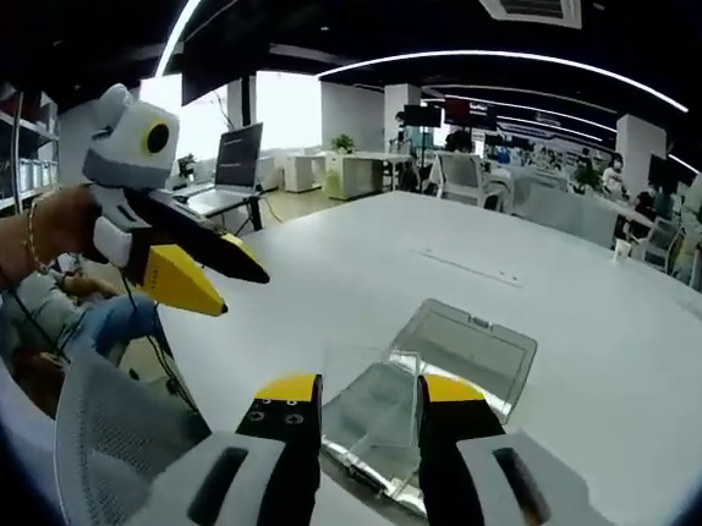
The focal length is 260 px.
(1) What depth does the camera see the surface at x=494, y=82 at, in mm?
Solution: 4005
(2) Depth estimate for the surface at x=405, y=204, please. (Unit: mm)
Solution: 1081
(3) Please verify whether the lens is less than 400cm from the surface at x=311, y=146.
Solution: no
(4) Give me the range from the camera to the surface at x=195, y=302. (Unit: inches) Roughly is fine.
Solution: 4
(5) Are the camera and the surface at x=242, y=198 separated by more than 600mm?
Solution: yes
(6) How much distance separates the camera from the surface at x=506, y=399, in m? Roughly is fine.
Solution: 0.21
